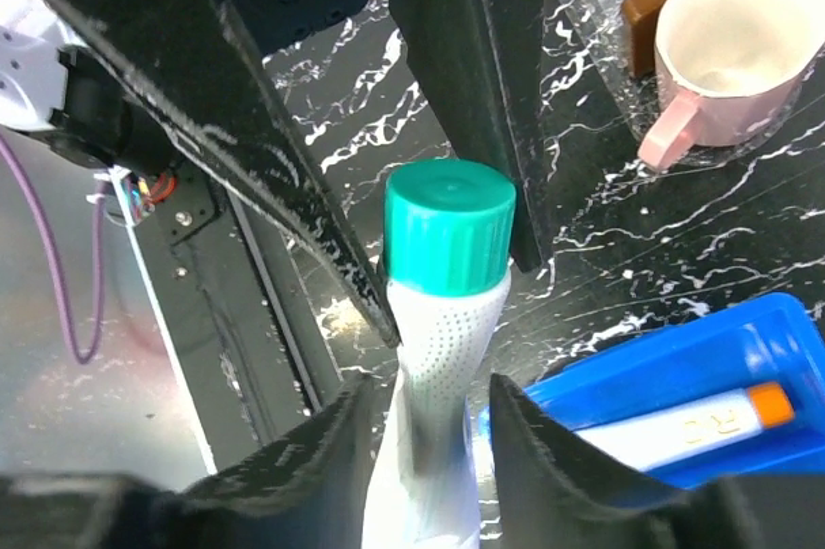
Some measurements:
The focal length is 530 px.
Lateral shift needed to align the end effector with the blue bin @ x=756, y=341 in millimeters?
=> Seen from the wrist camera, the blue bin is offset from the fingertips by 214 millimetres to the right.
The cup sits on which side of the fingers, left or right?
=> The cup is positioned to the gripper's right.
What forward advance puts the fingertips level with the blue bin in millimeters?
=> The fingertips would draw level with the blue bin after a forward move of 135 millimetres.
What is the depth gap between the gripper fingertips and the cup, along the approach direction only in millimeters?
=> The cup lies ahead of the gripper tips, along the gripper axis, by 272 millimetres.
